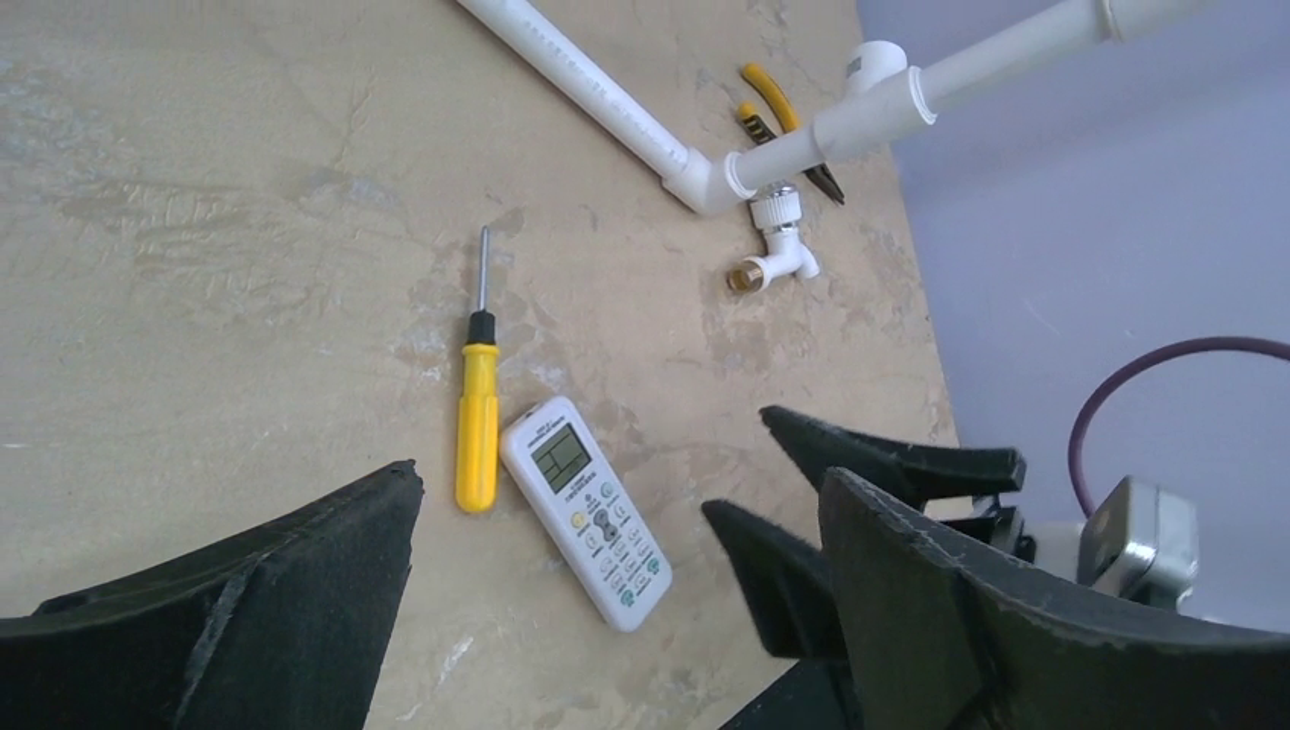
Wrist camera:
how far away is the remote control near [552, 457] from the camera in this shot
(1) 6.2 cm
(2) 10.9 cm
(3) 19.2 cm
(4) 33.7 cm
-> 4
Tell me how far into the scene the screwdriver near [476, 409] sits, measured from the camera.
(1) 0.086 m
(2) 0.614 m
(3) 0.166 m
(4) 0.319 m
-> 4
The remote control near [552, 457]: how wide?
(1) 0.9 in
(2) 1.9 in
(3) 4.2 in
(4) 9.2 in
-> 2
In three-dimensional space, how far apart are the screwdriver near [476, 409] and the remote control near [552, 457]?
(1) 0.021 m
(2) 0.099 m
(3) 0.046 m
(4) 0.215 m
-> 3
